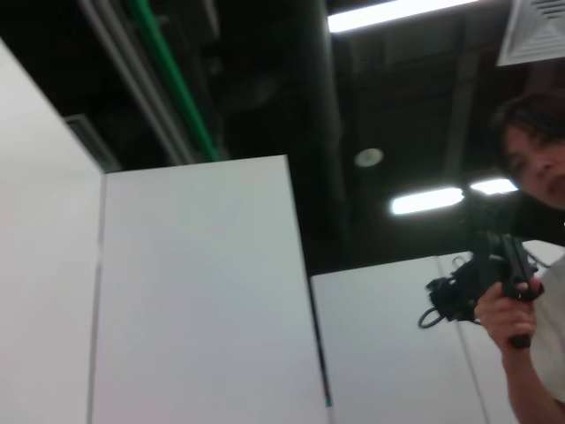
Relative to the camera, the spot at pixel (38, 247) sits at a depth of 0.81 m.
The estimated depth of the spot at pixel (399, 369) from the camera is 1.41 m.
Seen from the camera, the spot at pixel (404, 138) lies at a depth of 3.67 m.
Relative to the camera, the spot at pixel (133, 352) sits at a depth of 0.93 m.
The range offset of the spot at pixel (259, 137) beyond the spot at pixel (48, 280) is 2.49 m.
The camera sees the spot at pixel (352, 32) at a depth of 2.64 m.
